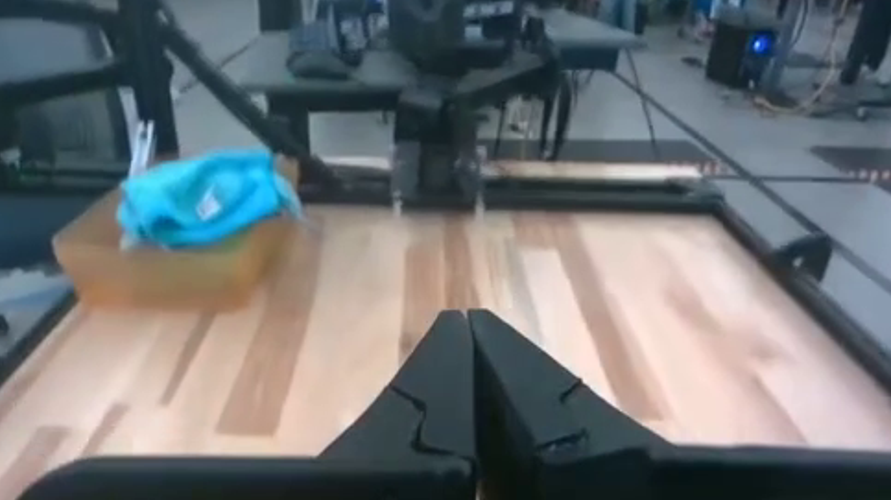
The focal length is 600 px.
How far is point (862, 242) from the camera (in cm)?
261.5
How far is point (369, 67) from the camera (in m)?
1.22
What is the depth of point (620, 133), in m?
3.84
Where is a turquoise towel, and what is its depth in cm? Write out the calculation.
Location: (196, 200)
Edge pixels: (118, 218), (288, 183)
Apparent size = √((288 - 118)² + (218 - 183)²) = 174 px
Actual size ≈ 16.1 cm
Depth = focal length · actual size / apparent size = 600 · 16.1 / 174 = 55.5 cm
